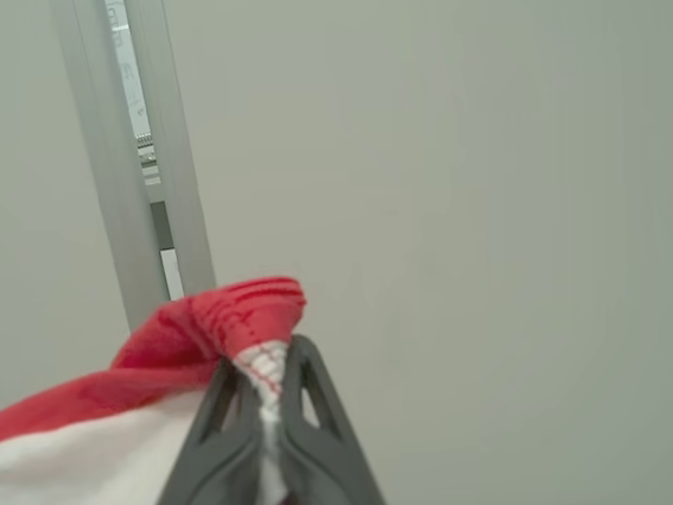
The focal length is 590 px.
How far from the camera would you say the pale wall at (618, 240) is?
Answer:
Roughly 43.9 centimetres.
How far from the camera would you say pixel (391, 196) is?
Answer:
Roughly 44.4 centimetres.
How far from the camera would you say pixel (662, 76) is?
Answer:
Roughly 42.0 centimetres.
How far from the camera would you say pixel (579, 6) is?
Answer:
Roughly 41.7 centimetres.
How far from the camera would you say pixel (81, 127) is?
Answer:
Roughly 44.8 centimetres.
How far from the camera would you say pixel (49, 77) is?
Answer:
Roughly 44.5 centimetres.
Please tell me the depth of pixel (616, 209) as seen from the camera.
Answer:
Maybe 43.6 centimetres.
Can you tell how far pixel (576, 37) is from the camera?
Answer:
Roughly 42.0 centimetres.
